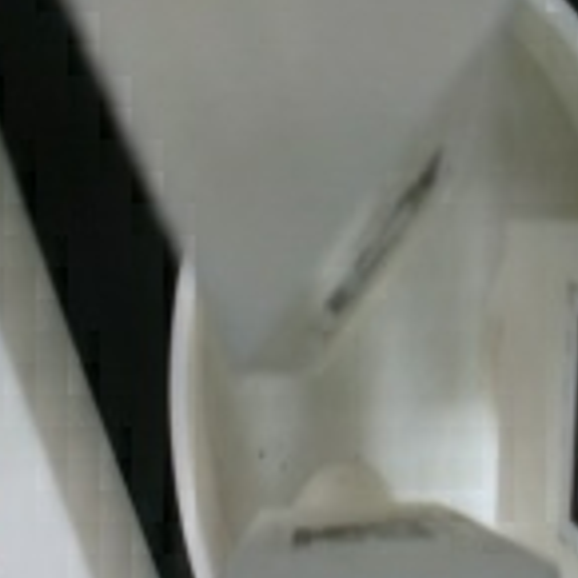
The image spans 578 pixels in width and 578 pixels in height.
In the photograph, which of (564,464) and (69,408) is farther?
(69,408)

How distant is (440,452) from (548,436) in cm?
3.7

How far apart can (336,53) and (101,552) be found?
9.1 centimetres

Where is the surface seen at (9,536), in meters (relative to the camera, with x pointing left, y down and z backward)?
(0.055, 0.027, -0.127)

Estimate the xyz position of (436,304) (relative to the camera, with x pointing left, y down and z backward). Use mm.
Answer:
(-34, 2, -142)

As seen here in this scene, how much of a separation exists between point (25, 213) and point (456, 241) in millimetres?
99

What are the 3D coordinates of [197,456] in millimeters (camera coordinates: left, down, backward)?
(19, 20, -131)

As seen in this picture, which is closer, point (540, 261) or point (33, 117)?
point (540, 261)

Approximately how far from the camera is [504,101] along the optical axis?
140 millimetres

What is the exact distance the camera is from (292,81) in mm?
67

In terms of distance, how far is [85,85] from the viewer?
0.150 metres

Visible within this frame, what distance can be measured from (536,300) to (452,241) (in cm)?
3.0

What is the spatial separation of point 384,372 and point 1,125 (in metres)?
0.094

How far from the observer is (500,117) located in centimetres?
14.1

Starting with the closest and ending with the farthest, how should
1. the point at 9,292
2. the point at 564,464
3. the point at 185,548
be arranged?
the point at 564,464, the point at 9,292, the point at 185,548

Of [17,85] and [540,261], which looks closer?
[540,261]

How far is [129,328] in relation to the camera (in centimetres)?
15.3

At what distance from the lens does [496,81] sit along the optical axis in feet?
0.461

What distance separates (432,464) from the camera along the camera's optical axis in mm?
145

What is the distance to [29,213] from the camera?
152 millimetres

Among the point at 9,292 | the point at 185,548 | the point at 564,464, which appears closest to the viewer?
the point at 564,464

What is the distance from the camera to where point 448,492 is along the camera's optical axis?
0.475ft
